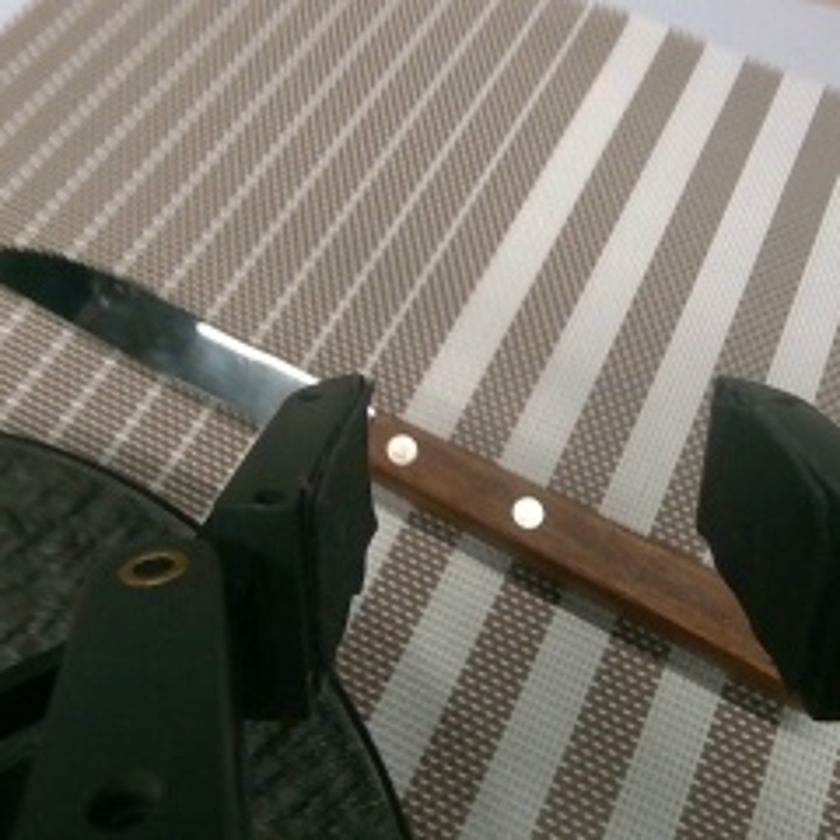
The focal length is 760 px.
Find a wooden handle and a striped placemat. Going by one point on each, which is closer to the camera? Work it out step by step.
Wooden handle: at (666, 593), depth ≈ 13.7 cm
Striped placemat: at (502, 201), depth ≈ 18.3 cm
Comparison: 13.7 < 18.3
Closer: wooden handle
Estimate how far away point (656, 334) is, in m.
0.170
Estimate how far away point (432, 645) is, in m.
0.143
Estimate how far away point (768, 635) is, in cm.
8.4
